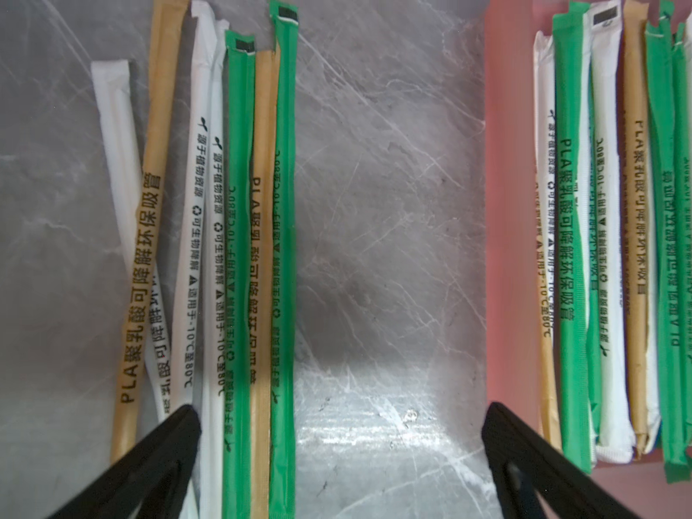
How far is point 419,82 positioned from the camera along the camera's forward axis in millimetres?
155

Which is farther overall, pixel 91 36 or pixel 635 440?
pixel 635 440

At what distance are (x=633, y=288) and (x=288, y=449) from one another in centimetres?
19.9

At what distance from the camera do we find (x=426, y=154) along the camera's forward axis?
6.10 inches

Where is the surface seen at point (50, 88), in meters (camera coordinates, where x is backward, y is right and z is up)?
(-0.129, -0.134, 0.073)

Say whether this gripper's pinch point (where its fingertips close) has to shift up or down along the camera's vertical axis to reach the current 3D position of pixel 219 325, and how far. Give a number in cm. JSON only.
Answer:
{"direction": "up", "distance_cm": 2.1}

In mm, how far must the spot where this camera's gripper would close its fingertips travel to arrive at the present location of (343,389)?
52

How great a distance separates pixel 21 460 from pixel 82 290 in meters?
0.07

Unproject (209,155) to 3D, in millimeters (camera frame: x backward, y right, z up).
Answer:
(-135, -64, 46)

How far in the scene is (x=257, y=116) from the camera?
5.47 inches

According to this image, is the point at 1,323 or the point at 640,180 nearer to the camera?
the point at 1,323

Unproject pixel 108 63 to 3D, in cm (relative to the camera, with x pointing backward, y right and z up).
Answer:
(-13.0, -10.8, 8.3)

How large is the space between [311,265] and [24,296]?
12.6cm

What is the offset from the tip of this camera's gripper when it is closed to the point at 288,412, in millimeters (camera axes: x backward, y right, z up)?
(-43, -27, -19)

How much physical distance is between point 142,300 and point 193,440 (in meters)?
0.06

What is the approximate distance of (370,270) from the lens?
0.490 ft

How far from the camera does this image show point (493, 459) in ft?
0.31

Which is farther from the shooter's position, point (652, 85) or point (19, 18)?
point (652, 85)

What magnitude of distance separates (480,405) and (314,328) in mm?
98

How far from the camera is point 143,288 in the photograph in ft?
0.41

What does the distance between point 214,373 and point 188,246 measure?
55 mm

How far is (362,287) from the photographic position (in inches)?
5.86

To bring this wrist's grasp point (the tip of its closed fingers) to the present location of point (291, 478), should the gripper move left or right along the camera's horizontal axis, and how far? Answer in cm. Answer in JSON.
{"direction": "left", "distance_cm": 2.6}

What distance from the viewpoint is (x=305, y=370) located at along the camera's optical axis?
14.5 centimetres

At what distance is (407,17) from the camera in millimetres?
155
